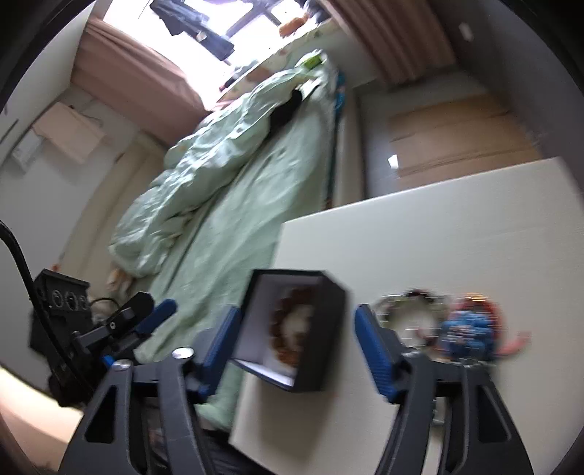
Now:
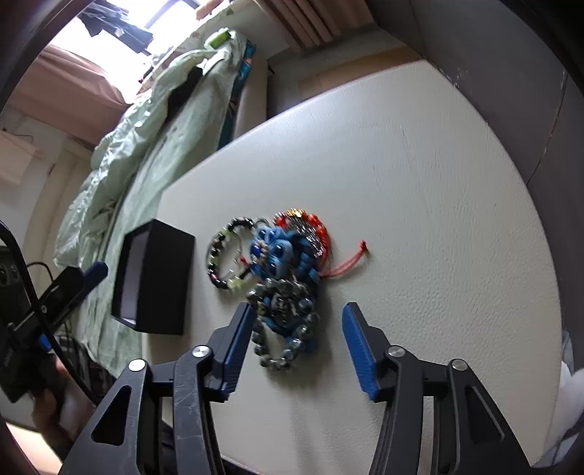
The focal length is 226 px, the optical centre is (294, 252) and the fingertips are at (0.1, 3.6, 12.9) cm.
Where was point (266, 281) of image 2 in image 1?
[462, 360]
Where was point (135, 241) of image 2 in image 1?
[266, 279]
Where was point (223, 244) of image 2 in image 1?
[396, 309]
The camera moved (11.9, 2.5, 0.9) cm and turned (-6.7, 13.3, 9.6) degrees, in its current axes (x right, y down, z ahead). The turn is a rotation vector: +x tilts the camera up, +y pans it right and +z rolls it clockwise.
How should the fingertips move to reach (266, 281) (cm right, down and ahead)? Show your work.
Match in image 1: (462, 360)
Lens distortion: too large to triangulate
Depth ~ 13.3 cm
Right of the camera = (x - centre x) * depth / focal length = (266 - 294) * 13.3 / 226 = -1.6 cm
Down from the camera = (y - centre y) * depth / focal length = (281 - 252) * 13.3 / 226 = 1.7 cm
From the fingertips = (right, down, depth) - fingertips = (-1.6, 1.7, 13.3) - (0.1, 3.6, 12.9) = (-1.7, -1.9, 0.4) cm
Between the fingers? maybe
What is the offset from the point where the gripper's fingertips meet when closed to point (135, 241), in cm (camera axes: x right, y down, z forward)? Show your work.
Match in image 1: (266, 279)
Lens distortion: too large to triangulate
Depth ~ 24.9 cm
Right of the camera ~ -21.5 cm
Down from the camera ~ -1.5 cm
From the fingertips = (right, down, depth) - fingertips = (-21.5, -1.5, 24.9) - (0.1, 3.6, 12.9) = (-21.6, -5.1, 12.0) cm
Between the fingers? no
